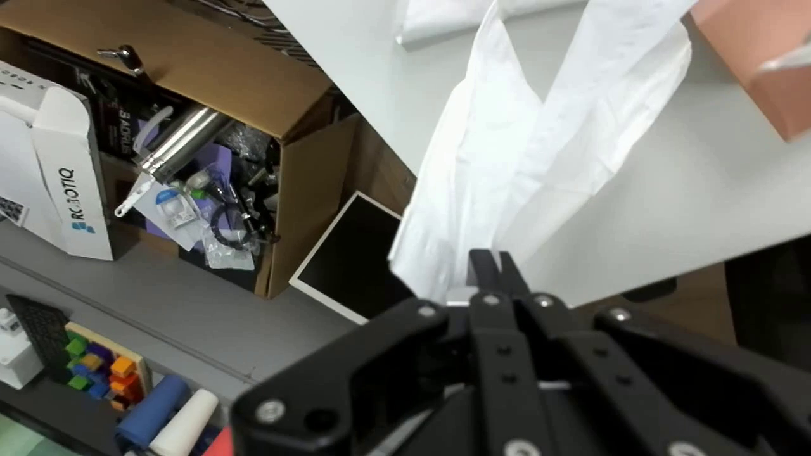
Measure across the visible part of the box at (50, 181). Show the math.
Real size: about 44.7 cm
Endpoints: (36, 76), (59, 247)
Apparent size = sqrt((59 - 36)^2 + (247 - 76)^2) = 173 px
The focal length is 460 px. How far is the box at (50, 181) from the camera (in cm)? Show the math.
Depth = focal length * real size / apparent size = 460 * 44.7 / 173 = 118.9 cm
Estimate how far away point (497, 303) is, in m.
0.13
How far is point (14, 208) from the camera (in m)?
1.23
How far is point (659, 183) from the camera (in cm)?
52.0
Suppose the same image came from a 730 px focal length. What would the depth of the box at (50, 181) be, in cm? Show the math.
Depth = focal length * real size / apparent size = 730 * 44.7 / 173 = 188.6 cm
